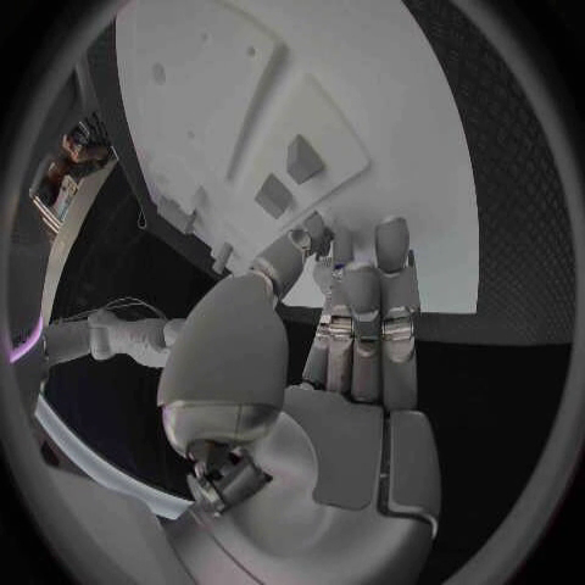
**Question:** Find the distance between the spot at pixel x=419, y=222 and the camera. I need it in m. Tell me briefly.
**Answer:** Maybe 0.092 m.

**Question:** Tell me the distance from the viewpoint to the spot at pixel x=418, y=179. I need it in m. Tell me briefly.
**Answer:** Around 0.072 m.

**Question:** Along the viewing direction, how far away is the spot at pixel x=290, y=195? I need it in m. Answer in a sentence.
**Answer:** The spot at pixel x=290, y=195 sits about 0.114 m away.

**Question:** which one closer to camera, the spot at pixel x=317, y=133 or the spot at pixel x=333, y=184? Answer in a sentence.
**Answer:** The spot at pixel x=317, y=133 is closer.

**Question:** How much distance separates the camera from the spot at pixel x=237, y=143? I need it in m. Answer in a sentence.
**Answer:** Its depth is about 0.095 m.

